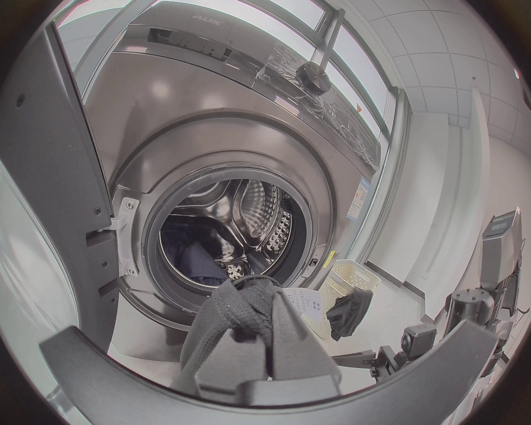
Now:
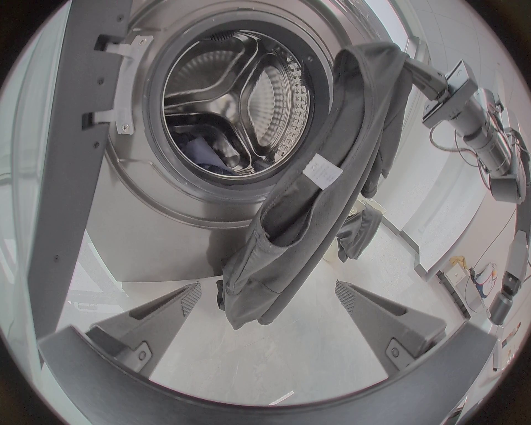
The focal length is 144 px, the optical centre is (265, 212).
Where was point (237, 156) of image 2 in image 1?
[231, 247]
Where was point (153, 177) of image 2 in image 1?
[155, 301]
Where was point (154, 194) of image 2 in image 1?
[156, 310]
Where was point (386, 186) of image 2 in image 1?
[383, 240]
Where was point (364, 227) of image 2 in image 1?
[354, 309]
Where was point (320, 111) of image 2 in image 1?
[299, 234]
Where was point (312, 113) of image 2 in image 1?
[293, 231]
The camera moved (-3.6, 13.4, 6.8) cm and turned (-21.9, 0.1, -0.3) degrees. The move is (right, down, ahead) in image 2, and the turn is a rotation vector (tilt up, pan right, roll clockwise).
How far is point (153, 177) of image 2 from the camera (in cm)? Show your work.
Same point in image 1: (155, 301)
Lens distortion: too large to triangulate
Estimated depth: about 18.5 cm
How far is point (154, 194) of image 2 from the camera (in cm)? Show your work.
Same point in image 1: (156, 310)
Lens distortion: too large to triangulate
Estimated depth: about 20.1 cm
